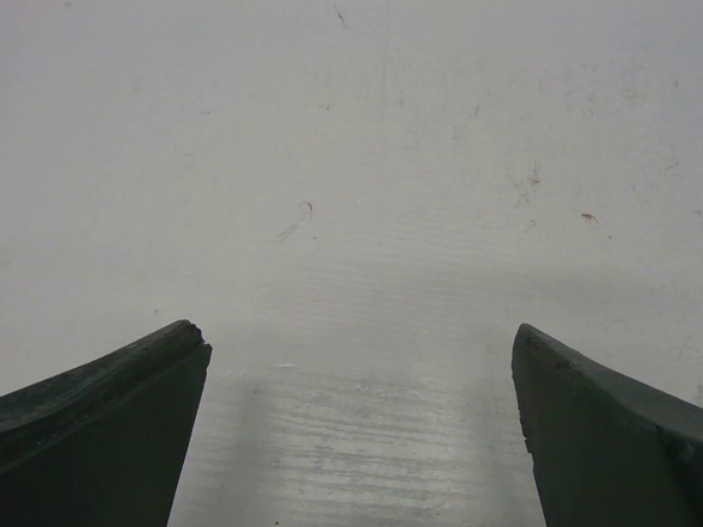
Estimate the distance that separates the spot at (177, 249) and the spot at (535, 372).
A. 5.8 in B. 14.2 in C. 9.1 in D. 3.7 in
A.
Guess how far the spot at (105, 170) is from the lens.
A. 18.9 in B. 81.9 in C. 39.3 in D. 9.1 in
D.
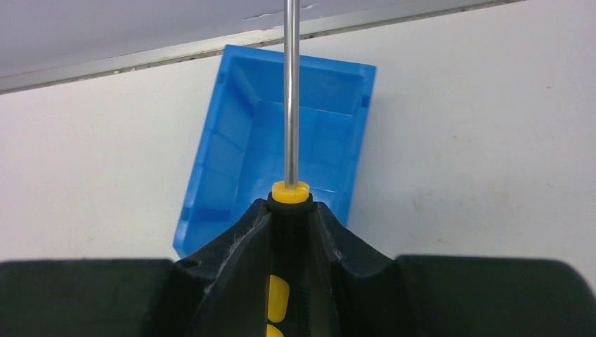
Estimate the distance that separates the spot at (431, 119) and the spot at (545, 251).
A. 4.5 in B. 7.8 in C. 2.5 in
B.
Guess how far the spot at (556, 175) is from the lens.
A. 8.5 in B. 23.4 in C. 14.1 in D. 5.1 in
C.
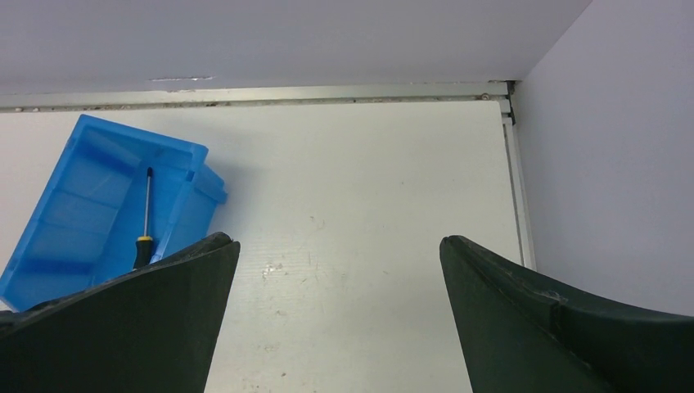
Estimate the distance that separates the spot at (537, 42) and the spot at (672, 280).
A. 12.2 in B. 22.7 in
A.
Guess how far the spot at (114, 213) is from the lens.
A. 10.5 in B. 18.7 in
B.
